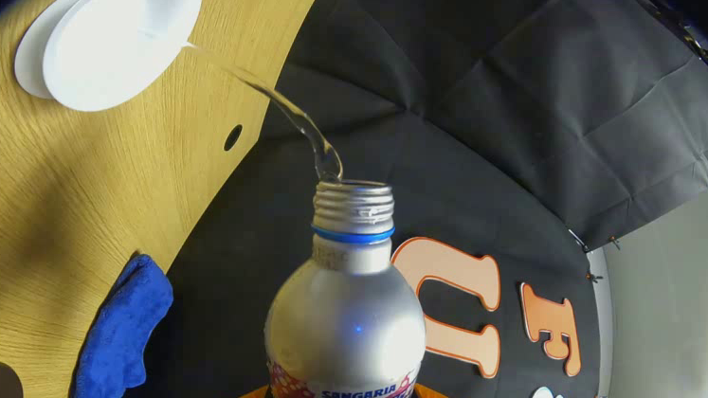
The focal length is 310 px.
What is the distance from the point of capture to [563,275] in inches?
31.94

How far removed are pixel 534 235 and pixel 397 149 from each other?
19.52 inches

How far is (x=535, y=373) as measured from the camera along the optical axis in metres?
0.493

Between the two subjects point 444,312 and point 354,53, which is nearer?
point 444,312

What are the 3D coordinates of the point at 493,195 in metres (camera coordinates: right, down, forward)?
(0.378, -0.024, 0.771)

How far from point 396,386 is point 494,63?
2.786 ft

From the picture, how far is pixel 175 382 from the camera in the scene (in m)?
0.284

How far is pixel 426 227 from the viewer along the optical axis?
0.630 m

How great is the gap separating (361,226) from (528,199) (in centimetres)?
92.6

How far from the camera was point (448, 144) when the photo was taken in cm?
79.0

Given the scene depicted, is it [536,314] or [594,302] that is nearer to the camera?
[536,314]

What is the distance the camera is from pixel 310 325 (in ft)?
0.270

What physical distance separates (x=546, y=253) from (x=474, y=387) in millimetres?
579

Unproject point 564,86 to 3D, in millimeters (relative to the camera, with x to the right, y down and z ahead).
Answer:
(620, -419, 687)

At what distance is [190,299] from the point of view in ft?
1.220

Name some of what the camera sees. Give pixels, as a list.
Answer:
- blue cloth (116, 346)
- silver water bottle (347, 323)
- white teacup (112, 46)

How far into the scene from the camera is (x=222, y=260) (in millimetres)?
421

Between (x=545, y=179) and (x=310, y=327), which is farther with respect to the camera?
(x=545, y=179)
